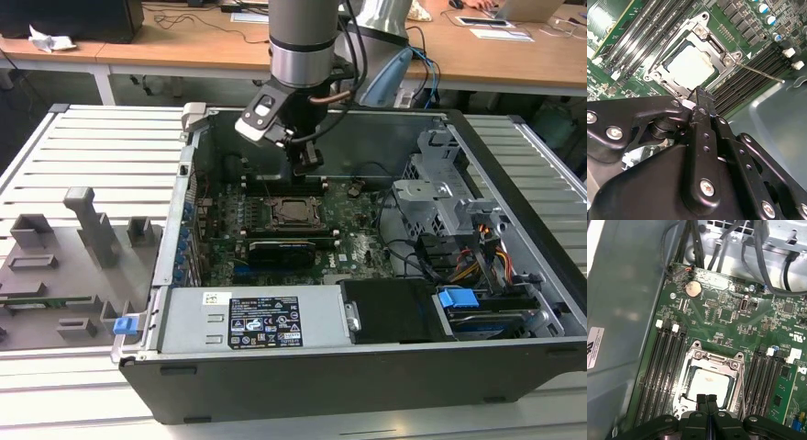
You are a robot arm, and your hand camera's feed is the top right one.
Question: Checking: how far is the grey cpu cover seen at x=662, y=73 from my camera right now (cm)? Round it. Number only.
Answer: 21

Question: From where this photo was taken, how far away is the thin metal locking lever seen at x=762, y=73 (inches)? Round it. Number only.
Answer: 8

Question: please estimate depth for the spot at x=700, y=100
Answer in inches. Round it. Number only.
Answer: 5

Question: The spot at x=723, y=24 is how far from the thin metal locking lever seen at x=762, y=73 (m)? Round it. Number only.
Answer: 0.07

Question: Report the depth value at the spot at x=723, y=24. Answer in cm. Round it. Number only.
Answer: 19

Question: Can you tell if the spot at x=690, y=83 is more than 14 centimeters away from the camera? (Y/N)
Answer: Y

